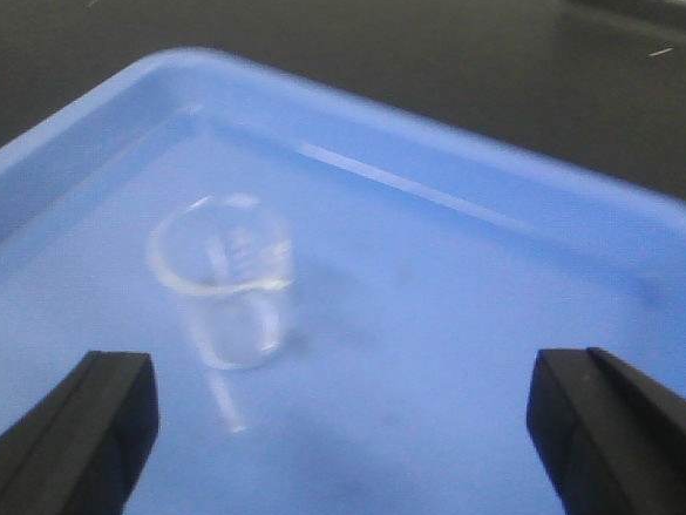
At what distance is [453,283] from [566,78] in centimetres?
21.6

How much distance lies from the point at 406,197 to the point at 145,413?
227mm

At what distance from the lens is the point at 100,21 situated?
17.13 inches

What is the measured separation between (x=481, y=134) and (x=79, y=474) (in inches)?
12.64

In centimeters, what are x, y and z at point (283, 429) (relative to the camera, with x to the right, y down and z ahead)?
(-2.3, 6.6, 22.5)

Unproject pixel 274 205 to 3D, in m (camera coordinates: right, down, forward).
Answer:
(-0.036, -0.027, 0.306)

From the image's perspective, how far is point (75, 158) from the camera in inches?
11.81

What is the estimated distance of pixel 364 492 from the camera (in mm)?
211

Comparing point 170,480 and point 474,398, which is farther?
point 474,398

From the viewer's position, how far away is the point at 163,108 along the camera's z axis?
339 millimetres

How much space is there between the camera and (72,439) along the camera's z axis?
86 millimetres

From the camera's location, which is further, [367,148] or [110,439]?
[367,148]

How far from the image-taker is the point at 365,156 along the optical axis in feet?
1.031

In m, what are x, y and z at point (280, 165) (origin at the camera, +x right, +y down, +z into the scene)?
(-0.035, -0.052, 0.326)

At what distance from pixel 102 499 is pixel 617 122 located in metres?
0.373

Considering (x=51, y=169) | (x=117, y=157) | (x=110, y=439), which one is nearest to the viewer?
(x=110, y=439)

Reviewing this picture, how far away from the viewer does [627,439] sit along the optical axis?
3.30 inches

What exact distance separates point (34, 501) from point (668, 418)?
0.083 m

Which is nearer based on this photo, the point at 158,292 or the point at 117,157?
the point at 158,292

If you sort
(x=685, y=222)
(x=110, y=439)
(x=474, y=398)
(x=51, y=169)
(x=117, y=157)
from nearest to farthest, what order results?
(x=110, y=439)
(x=474, y=398)
(x=685, y=222)
(x=51, y=169)
(x=117, y=157)

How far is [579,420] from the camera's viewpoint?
0.088 metres

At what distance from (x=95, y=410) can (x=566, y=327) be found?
0.218 metres

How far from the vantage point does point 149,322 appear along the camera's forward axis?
0.841 ft
